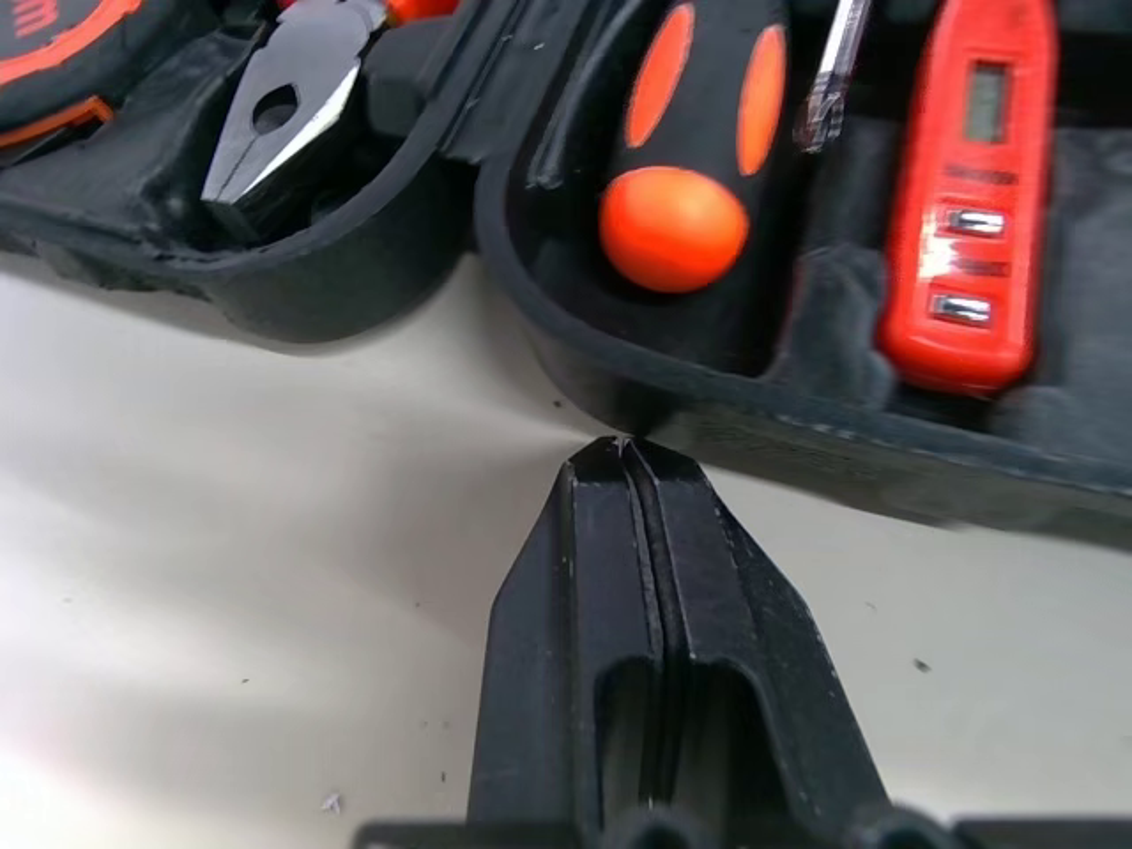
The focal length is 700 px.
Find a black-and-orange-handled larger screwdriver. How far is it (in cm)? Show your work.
Pixel: (697, 133)
Edges: (622, 122), (768, 159)
Size in pixels = sqrt((768 - 622)**2 + (159 - 122)**2) = 151 px
Real size ~ 2.2 cm
Depth = focal length * real size / size in pixels = 700 * 2.2 / 151 = 10.2 cm
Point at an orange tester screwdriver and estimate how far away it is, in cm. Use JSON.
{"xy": [964, 239], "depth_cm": 8.8}
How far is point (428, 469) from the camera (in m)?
0.11
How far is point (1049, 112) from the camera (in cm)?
10.5
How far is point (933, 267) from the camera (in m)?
0.09
